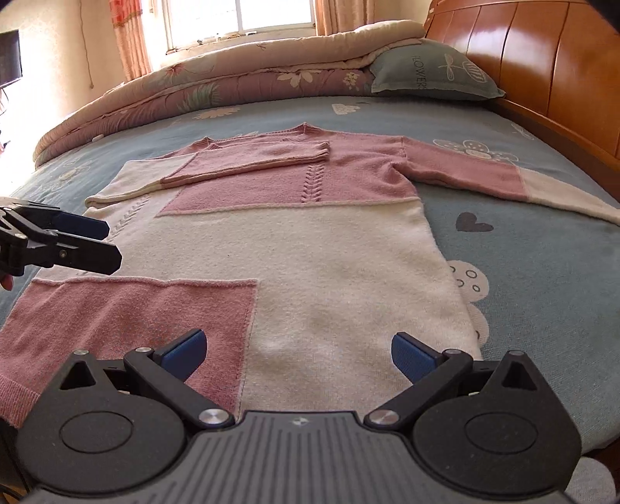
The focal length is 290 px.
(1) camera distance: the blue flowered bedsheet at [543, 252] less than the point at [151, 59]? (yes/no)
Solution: yes
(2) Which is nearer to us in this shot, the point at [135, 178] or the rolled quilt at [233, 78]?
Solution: the point at [135, 178]
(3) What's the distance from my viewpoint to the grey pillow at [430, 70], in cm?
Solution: around 65.4 cm
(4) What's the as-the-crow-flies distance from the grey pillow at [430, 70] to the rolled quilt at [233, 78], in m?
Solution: around 0.659 m
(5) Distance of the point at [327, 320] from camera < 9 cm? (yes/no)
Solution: no
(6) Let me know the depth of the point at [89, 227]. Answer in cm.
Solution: around 21.5 cm
